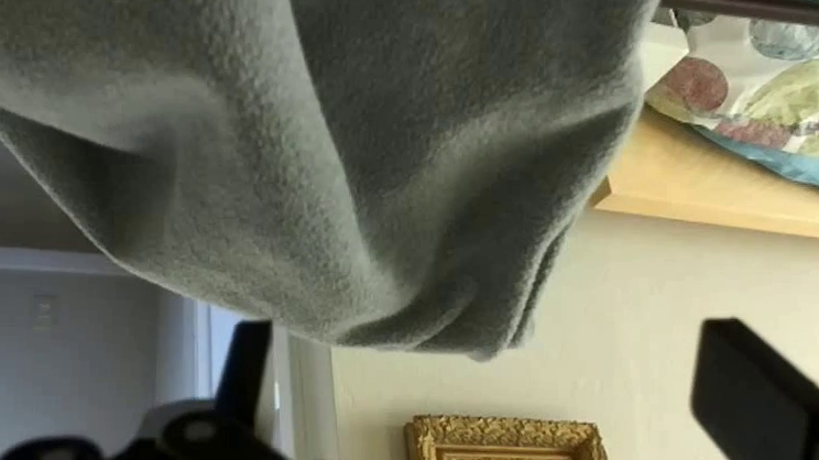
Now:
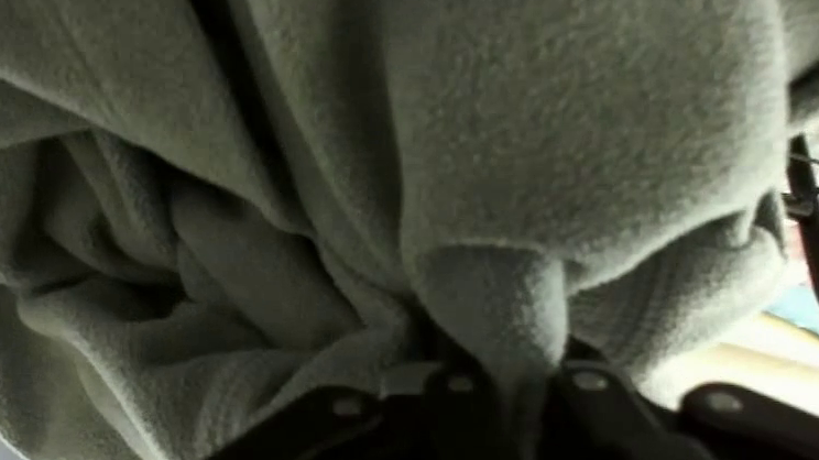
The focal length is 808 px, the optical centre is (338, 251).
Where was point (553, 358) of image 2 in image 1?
moved
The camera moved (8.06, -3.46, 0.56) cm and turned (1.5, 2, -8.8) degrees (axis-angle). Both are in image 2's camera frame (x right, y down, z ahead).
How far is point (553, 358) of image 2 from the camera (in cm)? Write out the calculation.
In image 1: it moved, so can't triangulate
Estimated depth ≈ 12.7 cm
